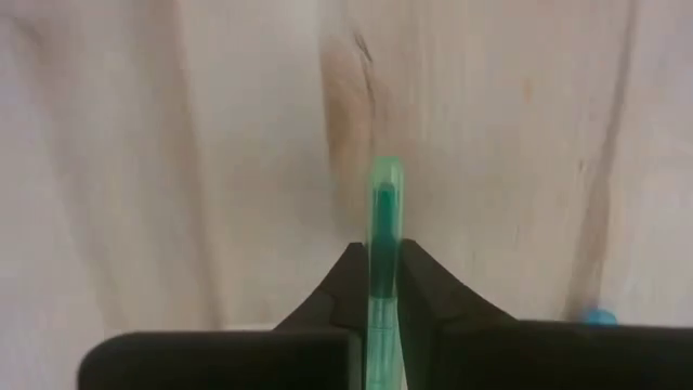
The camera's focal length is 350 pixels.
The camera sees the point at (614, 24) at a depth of 10.3 centimetres.
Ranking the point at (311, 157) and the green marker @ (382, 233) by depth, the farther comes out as the point at (311, 157).
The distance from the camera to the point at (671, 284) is 12.6 centimetres.
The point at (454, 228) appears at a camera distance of 12.2 centimetres.
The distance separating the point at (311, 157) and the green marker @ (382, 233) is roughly 3.8 centimetres.
